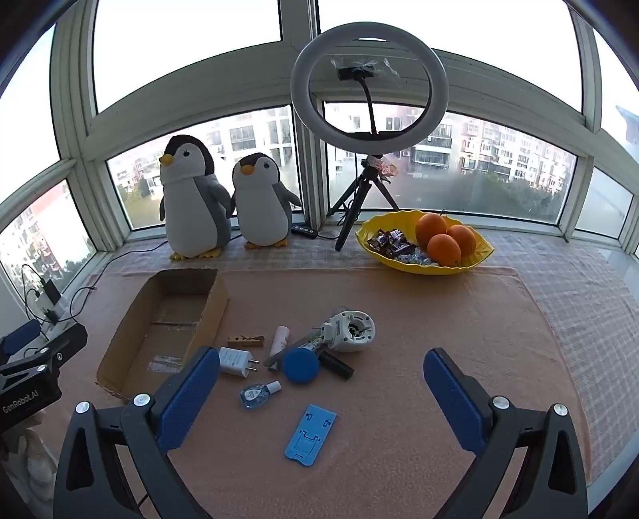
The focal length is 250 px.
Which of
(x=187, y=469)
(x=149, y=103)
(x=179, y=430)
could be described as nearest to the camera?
(x=179, y=430)

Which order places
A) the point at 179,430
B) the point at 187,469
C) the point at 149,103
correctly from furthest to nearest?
the point at 149,103
the point at 187,469
the point at 179,430

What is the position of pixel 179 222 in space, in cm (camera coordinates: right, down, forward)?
(-33.3, -12.8, 50.3)

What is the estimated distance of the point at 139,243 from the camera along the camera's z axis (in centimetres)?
65.4

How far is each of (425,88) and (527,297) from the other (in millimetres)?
482

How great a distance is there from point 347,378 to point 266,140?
0.53m

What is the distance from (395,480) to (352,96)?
640 mm

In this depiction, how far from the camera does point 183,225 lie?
0.51 meters

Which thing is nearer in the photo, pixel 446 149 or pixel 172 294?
pixel 172 294

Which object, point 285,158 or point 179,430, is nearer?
point 179,430

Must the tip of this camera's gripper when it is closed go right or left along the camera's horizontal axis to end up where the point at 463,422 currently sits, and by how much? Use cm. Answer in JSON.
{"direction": "right", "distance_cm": 5.0}

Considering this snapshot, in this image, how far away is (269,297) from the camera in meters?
0.44

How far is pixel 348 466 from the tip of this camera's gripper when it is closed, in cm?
20.8

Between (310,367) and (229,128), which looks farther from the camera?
(229,128)

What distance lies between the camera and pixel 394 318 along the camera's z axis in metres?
0.39

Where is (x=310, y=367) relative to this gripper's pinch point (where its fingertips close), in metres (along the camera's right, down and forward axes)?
(-0.016, 0.084, 0.185)

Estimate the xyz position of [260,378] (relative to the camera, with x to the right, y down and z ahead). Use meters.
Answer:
(-0.086, 0.142, 0.322)

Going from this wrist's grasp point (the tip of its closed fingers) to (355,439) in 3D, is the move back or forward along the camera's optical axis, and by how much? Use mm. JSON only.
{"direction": "forward", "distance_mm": 121}

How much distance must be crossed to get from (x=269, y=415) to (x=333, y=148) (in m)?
0.55

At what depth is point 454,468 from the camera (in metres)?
0.20

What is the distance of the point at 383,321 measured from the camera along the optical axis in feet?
1.26

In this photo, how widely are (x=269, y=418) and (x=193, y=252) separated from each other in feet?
1.45

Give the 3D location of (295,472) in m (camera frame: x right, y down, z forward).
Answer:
(-0.030, 0.228, 0.220)

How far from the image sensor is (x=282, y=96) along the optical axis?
1.340 feet

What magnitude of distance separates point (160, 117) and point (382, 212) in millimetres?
622

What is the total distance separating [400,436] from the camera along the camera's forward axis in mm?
246

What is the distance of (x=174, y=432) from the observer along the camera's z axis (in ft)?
0.20
